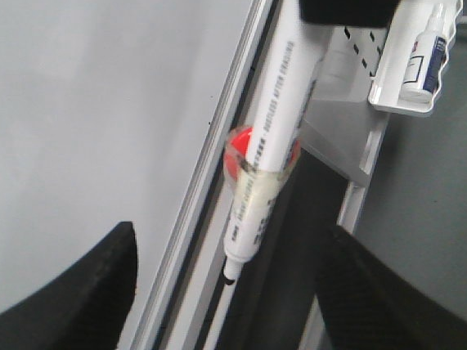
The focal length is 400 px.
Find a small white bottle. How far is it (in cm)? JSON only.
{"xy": [427, 57], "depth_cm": 55.0}
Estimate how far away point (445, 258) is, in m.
0.899
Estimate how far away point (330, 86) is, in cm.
46.8
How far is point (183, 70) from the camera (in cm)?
25.6
